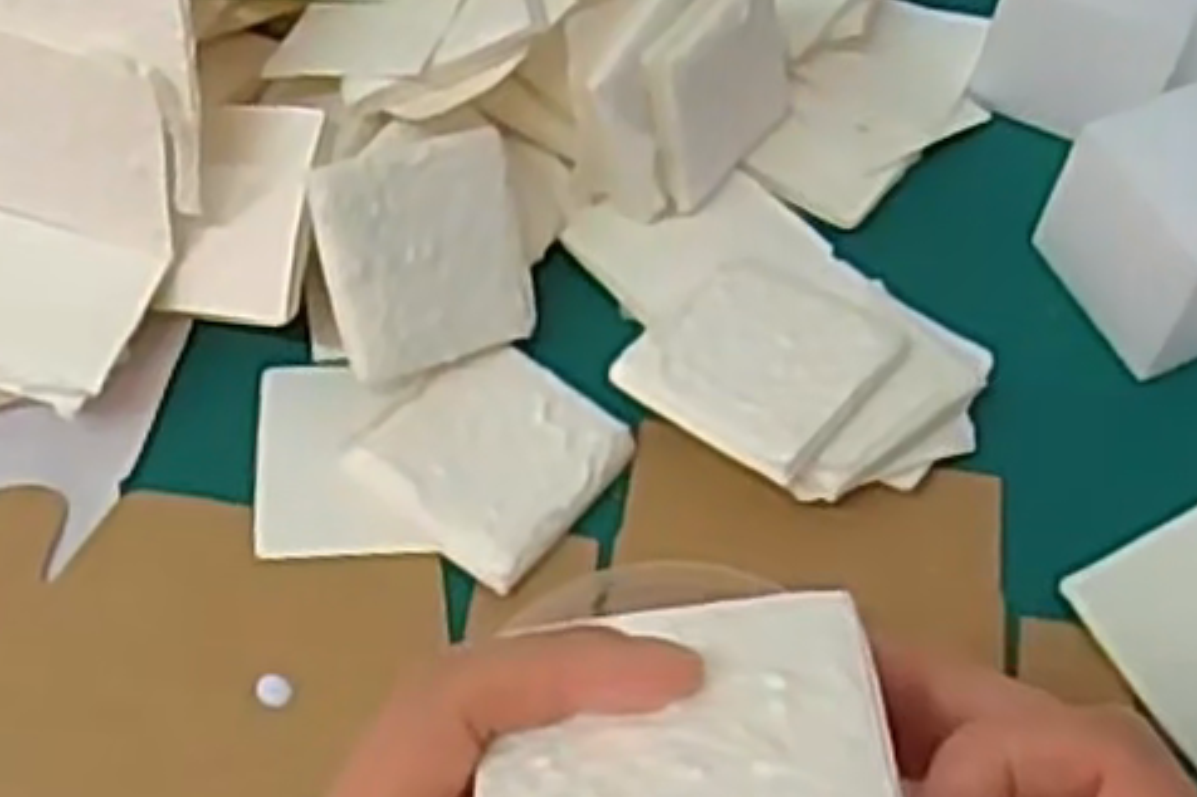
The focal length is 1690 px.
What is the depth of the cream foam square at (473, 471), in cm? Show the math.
Opposite edges: (413, 386), (573, 525)
Real size ≈ 6.5 cm
Size in the image = √((573 − 413)² + (525 − 386)²) = 212 px
Depth = focal length × real size / size in the image = 1690 × 6.5 / 212 = 51.8 cm
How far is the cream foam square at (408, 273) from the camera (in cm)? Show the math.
Opposite edges: (390, 135), (442, 368)
Real size ≈ 7.5 cm
Size in the image = √((442 − 390)² + (368 − 135)²) = 239 px
Depth = focal length × real size / size in the image = 1690 × 7.5 / 239 = 53.0 cm
